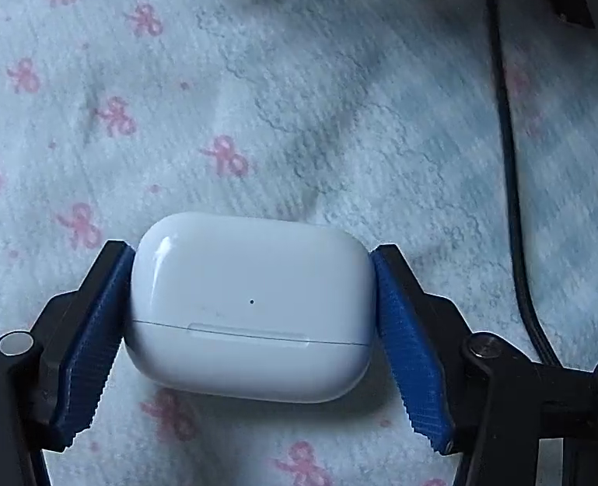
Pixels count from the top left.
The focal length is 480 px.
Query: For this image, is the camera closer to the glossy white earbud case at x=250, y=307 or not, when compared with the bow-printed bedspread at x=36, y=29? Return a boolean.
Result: true
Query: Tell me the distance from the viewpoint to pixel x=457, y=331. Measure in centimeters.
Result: 9 centimeters
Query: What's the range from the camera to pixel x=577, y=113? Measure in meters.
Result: 0.14 meters
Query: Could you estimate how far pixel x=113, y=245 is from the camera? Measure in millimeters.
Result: 102 millimeters
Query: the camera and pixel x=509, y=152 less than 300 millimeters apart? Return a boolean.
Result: true
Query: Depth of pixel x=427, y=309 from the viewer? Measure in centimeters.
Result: 9 centimeters
